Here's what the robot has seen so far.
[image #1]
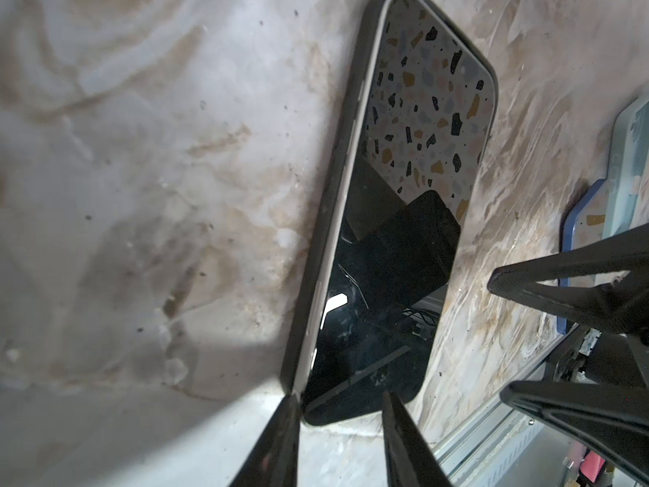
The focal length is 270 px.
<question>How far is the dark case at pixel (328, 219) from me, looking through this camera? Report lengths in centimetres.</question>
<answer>10.5 centimetres.</answer>
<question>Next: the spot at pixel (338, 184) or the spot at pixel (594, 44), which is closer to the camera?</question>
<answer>The spot at pixel (338, 184).</answer>
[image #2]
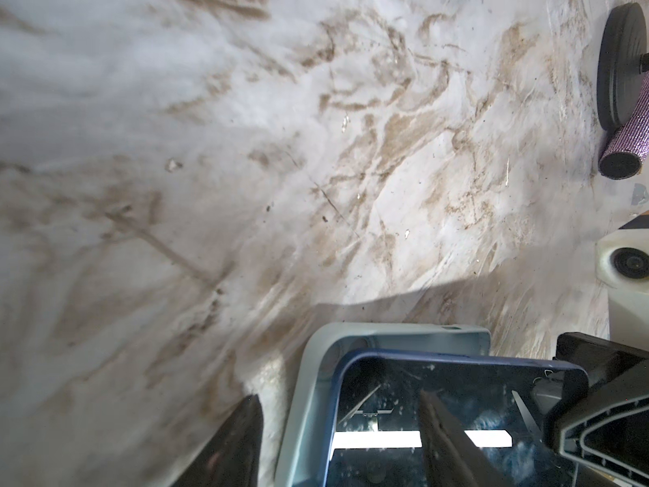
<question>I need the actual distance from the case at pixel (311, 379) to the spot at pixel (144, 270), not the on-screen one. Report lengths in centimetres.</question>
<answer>6.6 centimetres.</answer>
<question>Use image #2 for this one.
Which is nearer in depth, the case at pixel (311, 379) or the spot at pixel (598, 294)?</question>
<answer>The case at pixel (311, 379).</answer>
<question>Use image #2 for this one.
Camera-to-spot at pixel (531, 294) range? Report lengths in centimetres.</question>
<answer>23.9 centimetres.</answer>
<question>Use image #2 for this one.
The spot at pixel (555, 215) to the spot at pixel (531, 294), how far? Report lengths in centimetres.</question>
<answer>7.7 centimetres.</answer>
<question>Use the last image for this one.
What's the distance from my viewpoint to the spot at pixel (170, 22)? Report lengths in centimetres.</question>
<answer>7.9 centimetres.</answer>
